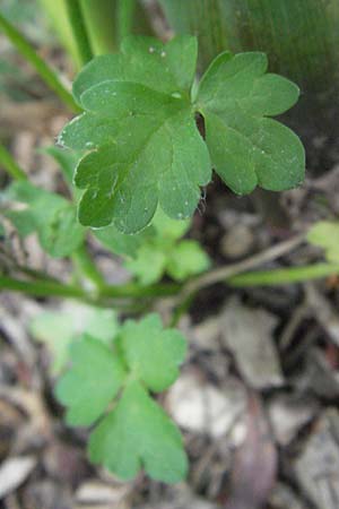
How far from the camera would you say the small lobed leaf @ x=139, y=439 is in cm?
21.8 cm

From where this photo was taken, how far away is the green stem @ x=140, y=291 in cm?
24.6 cm

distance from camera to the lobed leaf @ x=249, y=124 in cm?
17.8 cm

